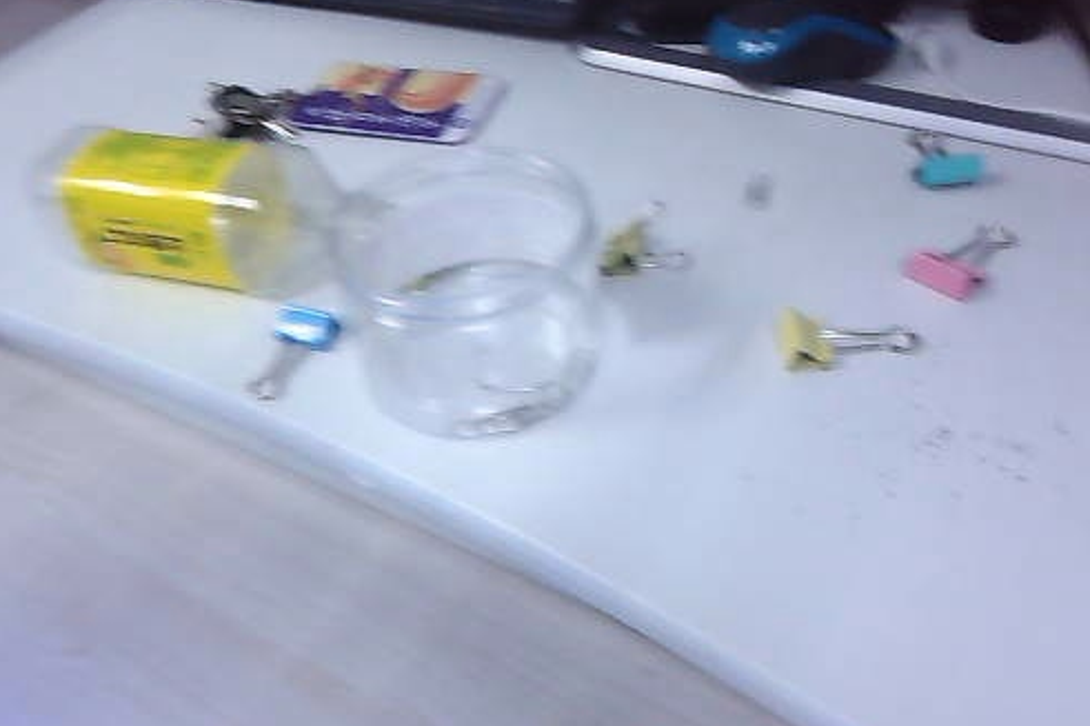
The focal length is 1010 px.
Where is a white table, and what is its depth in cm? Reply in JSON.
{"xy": [986, 598], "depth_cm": 30.5}
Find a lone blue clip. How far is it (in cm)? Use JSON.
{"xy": [303, 329], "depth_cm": 43.2}
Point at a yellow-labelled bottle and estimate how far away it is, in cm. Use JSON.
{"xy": [167, 205], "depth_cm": 43.7}
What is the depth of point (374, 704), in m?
0.371
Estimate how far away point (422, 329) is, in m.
0.403
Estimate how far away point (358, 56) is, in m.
0.622
